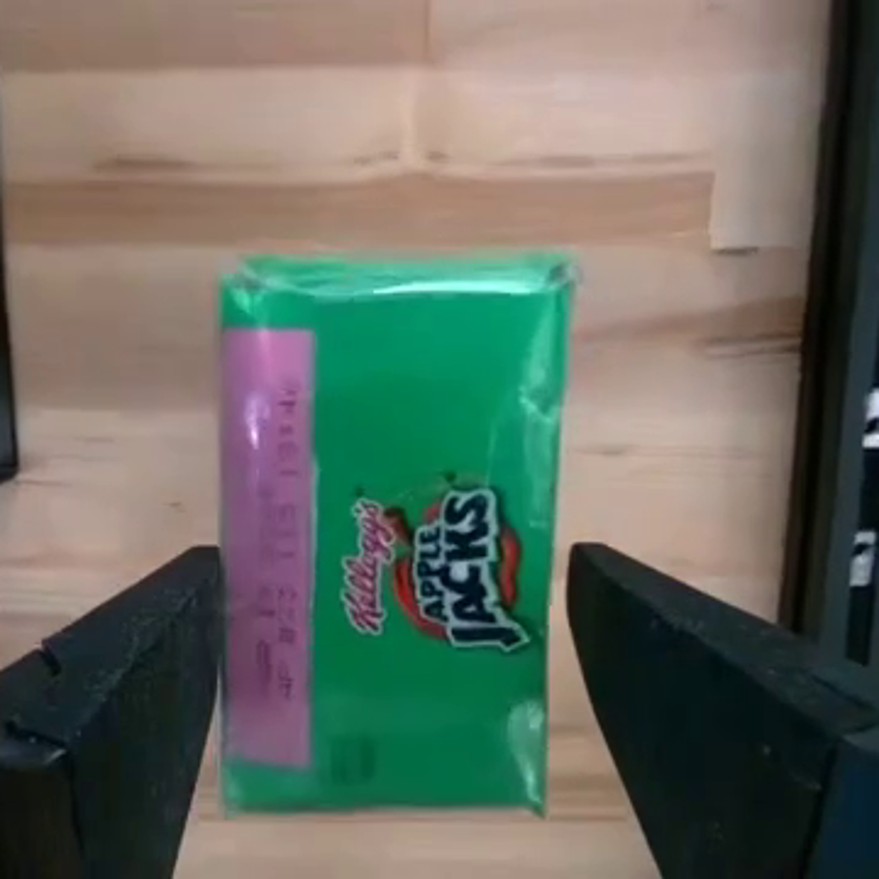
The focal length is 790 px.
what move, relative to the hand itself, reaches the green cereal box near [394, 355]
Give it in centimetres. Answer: 0.3 centimeters to the left; 3.1 centimeters up; 0.0 centimeters back
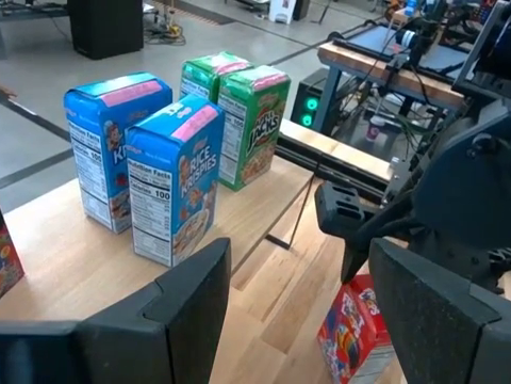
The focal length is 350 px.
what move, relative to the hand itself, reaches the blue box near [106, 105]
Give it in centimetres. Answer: 12.9 centimeters to the left; 3.2 centimeters up; 15.3 centimeters forward
